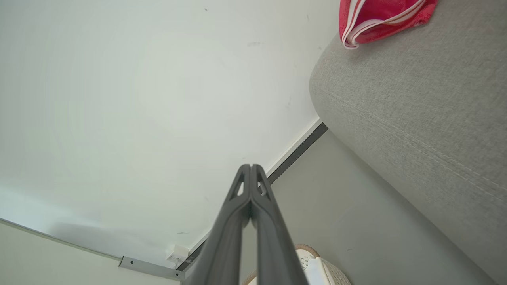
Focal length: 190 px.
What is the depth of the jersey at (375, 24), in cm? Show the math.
True size ≈ 9.7 cm
Opposite edges: (339, 24), (422, 24)
Apparent size = 422 - 339 = 83 px
Distance from the camera = focal length * true size / apparent size = 190 * 9.7 / 83 = 22.2 cm
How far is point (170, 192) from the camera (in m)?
0.863
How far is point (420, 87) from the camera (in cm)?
19.5
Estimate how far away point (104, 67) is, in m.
0.576
